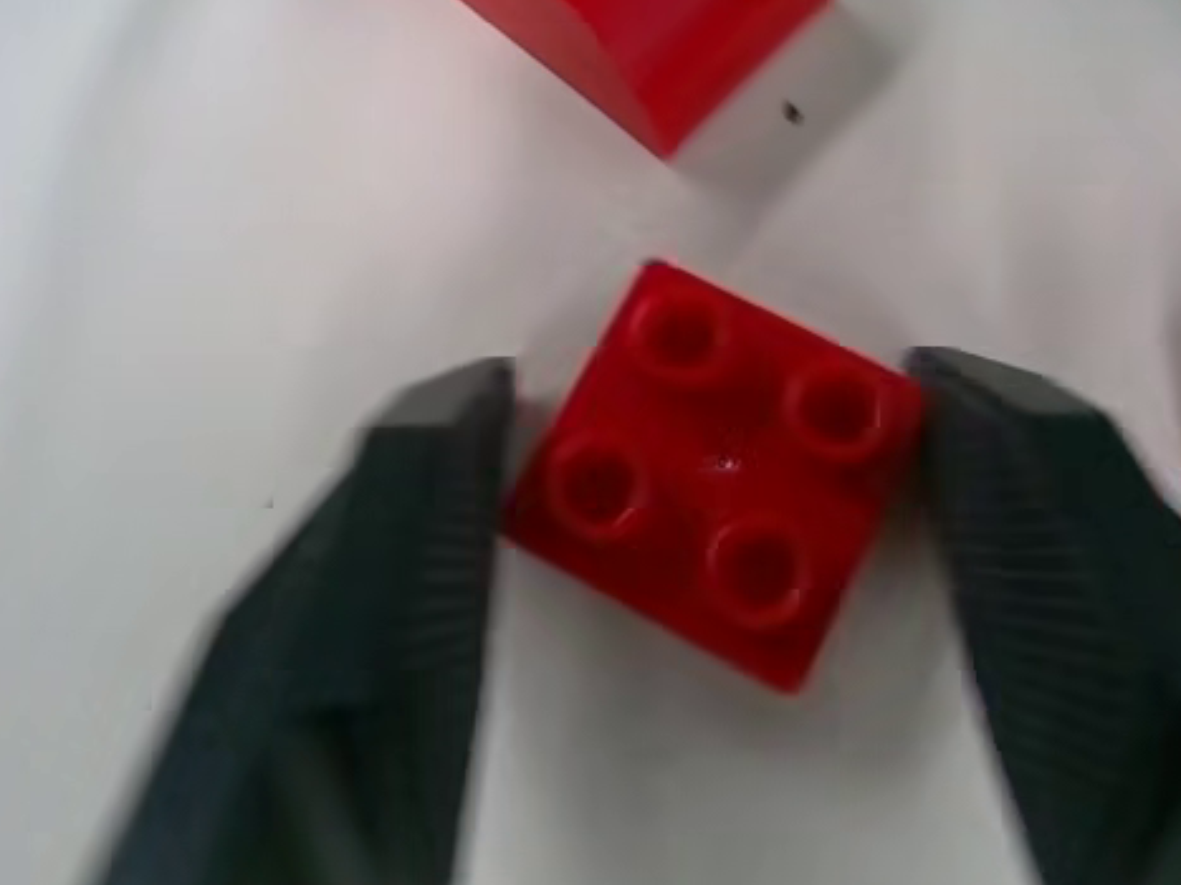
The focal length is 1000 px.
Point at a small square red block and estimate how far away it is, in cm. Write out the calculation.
Location: (719, 471)
Opposite edges: (572, 391), (868, 549)
Size in pixels = √((868 − 572)² + (549 − 391)²) = 336 px
Real size ≈ 3.1 cm
Depth = focal length × real size ÷ size in pixels = 1000 × 3.1 ÷ 336 = 9.2 cm
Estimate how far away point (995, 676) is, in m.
0.083
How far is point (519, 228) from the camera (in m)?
0.118
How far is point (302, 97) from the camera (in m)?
0.124
